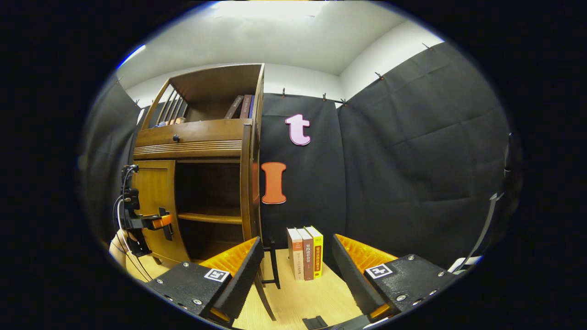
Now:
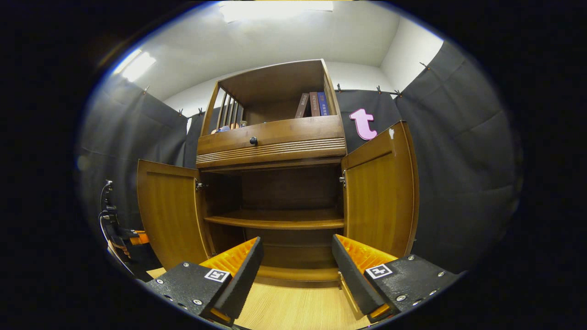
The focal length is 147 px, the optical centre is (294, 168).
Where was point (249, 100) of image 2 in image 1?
[193, 98]
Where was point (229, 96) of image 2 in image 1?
[176, 92]
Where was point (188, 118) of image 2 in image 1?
[141, 109]
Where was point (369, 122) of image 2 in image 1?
[305, 127]
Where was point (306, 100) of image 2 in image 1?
[239, 102]
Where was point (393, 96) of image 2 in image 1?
[338, 104]
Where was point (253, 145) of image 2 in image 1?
[176, 141]
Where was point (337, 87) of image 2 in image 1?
[282, 91]
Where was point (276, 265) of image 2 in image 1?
hidden
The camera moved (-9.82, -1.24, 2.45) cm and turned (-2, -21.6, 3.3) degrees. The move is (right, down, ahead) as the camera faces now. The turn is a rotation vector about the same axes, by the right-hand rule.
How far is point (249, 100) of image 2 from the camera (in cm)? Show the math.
In image 1: (193, 98)
Lens distortion: too large to triangulate
Estimated depth ≈ 84.0 cm
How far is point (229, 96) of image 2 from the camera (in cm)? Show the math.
In image 1: (176, 92)
Lens distortion: too large to triangulate
Estimated depth ≈ 74.3 cm
